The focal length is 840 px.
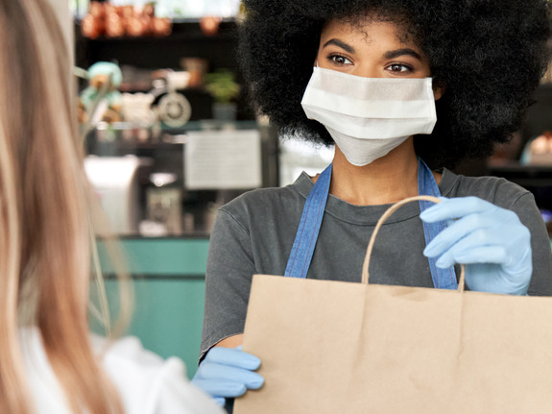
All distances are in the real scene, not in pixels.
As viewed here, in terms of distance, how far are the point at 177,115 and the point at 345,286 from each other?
276cm

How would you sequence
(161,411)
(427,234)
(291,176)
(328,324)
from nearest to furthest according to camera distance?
(161,411)
(328,324)
(427,234)
(291,176)

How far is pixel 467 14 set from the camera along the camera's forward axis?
4.49 ft

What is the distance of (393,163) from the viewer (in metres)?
1.36

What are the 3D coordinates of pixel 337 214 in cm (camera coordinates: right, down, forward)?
(10, 1, 130)

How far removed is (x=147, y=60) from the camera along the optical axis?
5.44 m

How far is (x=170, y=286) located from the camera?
3.37 metres

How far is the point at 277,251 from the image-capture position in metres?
1.27

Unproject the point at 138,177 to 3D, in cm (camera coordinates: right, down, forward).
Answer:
(-57, -13, 361)

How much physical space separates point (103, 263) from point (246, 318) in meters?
1.96

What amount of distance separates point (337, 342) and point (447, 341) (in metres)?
0.13

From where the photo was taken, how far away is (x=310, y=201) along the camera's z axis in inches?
51.6

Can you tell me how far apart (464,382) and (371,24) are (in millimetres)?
620

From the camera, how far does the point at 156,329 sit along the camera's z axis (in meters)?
3.37

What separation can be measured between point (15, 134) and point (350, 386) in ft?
1.68

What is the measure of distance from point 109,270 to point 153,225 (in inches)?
25.6

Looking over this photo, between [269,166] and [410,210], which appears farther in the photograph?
[269,166]

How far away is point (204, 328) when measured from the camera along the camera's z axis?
1258 mm

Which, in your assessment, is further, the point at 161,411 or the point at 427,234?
the point at 427,234

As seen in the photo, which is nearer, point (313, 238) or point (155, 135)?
point (313, 238)

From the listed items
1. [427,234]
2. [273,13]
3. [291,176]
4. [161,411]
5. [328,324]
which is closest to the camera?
[161,411]

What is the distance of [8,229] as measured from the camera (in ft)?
2.12

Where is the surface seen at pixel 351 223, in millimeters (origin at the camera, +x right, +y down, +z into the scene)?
(117, 25, 1290)
